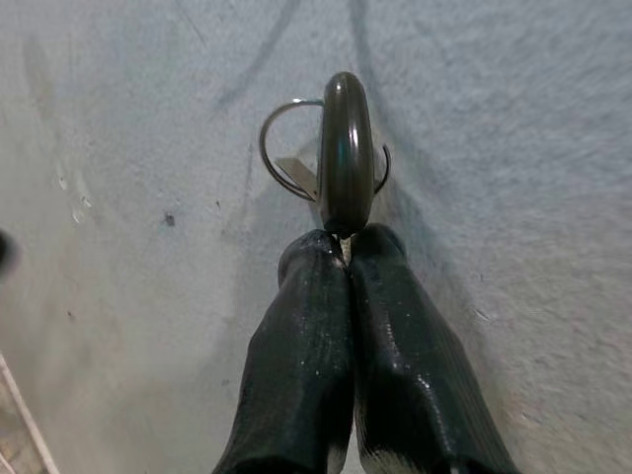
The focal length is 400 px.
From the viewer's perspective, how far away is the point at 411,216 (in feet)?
0.324

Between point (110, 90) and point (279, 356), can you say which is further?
point (110, 90)

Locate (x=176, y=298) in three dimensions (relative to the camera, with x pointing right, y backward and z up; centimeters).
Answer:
(-6.8, -19.7, -3.4)

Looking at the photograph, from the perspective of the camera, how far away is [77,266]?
30.2 cm

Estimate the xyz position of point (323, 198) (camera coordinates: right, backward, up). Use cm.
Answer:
(0.2, -9.4, 0.7)

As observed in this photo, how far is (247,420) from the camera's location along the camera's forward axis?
55 mm

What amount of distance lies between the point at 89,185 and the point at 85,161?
0.047 ft

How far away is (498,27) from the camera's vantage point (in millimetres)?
77

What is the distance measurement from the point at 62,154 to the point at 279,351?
0.869 ft

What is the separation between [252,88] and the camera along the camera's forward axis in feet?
0.411

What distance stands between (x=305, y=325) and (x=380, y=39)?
69mm

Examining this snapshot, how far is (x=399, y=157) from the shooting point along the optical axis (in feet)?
0.318

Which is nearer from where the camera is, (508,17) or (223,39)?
(508,17)

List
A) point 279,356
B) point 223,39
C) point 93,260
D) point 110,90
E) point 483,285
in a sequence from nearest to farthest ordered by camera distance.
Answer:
point 279,356, point 483,285, point 223,39, point 110,90, point 93,260

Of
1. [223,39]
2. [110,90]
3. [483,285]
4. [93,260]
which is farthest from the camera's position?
[93,260]

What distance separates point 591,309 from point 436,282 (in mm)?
32

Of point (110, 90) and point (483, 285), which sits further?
point (110, 90)

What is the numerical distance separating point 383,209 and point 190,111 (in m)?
0.091

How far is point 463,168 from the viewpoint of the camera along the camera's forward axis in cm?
8.9

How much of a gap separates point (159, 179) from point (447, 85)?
13.7cm

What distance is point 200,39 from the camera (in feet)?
0.448

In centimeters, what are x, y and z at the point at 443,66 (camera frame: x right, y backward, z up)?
(2.8, -8.6, 3.6)

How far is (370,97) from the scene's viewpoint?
98 mm
